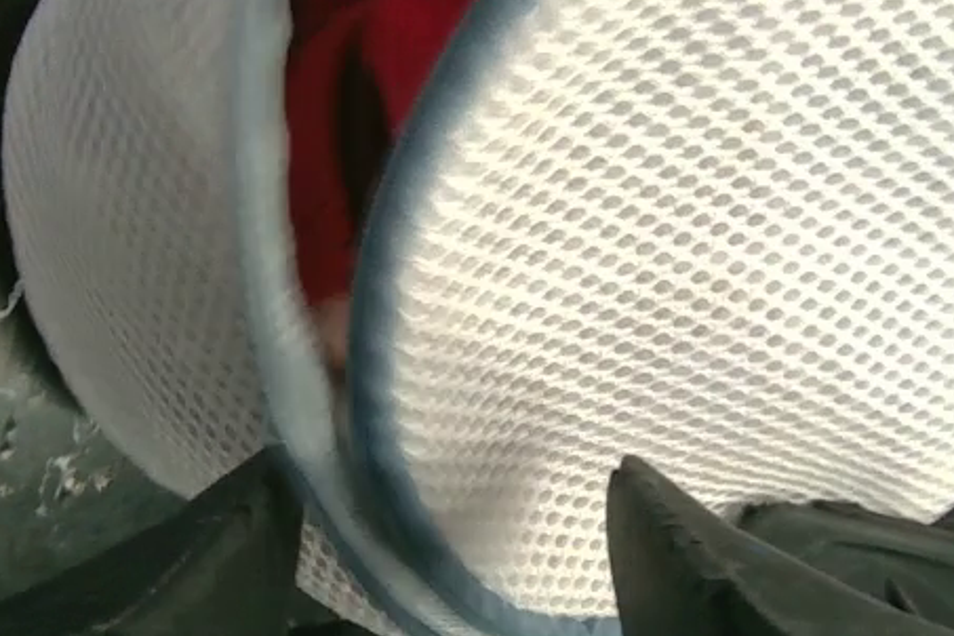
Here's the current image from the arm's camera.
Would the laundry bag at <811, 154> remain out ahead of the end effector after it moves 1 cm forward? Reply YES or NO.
YES
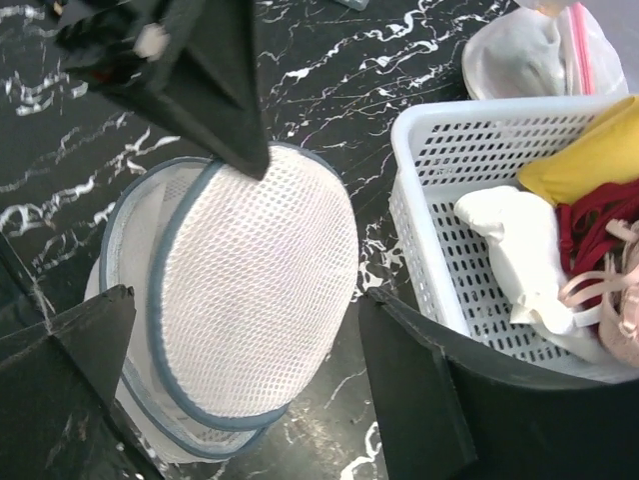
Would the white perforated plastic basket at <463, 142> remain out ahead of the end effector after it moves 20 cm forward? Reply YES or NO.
YES
